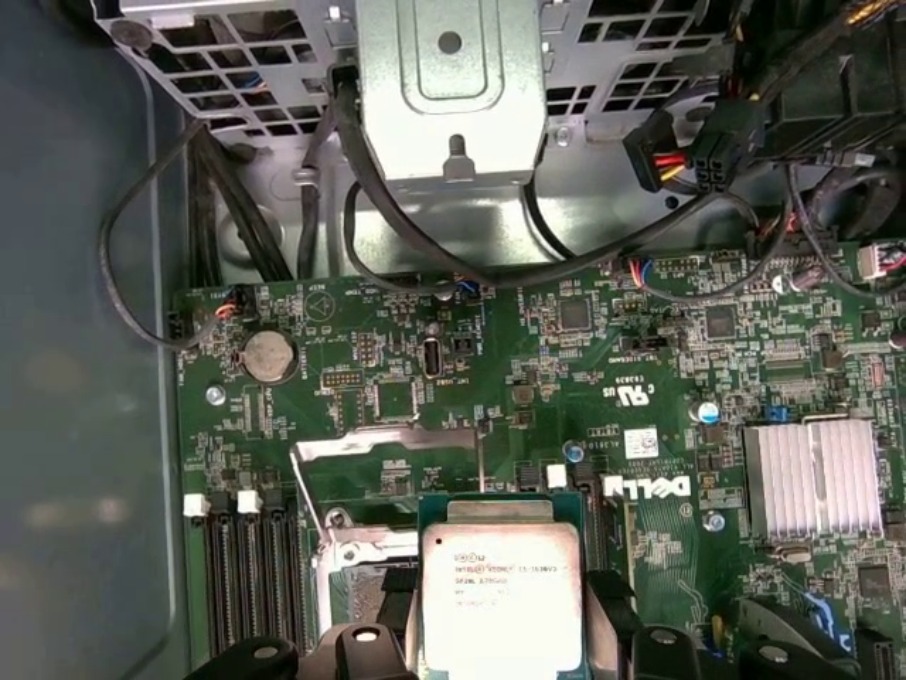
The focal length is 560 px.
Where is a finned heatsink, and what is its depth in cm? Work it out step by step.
Pixel: (813, 478)
Endpoints: (751, 485), (875, 474)
Size in the image = √((875 − 751)² + (485 − 474)²) = 124 px
Real size ≈ 4.7 cm
Depth = focal length × real size ÷ size in the image = 560 × 4.7 ÷ 124 = 21.2 cm
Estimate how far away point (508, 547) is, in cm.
15.0
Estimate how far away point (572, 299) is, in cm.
22.5
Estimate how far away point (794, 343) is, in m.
0.224
